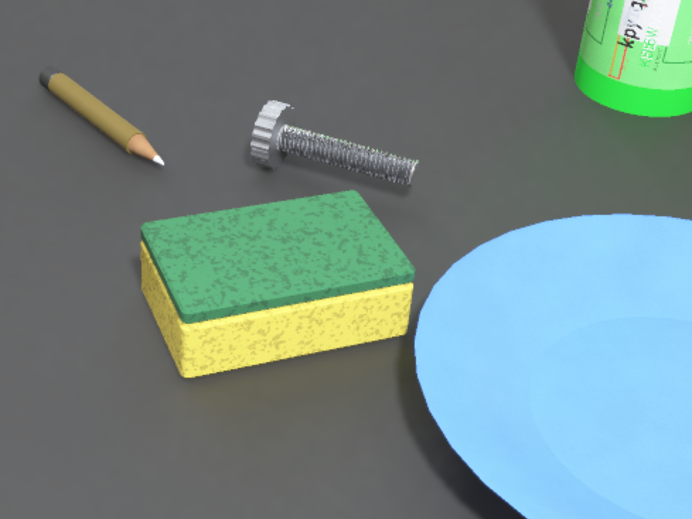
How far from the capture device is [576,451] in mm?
410

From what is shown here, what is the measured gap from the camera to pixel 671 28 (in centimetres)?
58.8

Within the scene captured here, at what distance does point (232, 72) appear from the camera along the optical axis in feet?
2.029

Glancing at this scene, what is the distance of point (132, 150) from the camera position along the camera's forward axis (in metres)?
0.542

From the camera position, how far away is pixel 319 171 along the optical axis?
548mm

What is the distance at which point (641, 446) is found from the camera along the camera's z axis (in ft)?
1.361

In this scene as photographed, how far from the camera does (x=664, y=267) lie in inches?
19.12

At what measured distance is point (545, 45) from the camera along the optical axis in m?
0.672
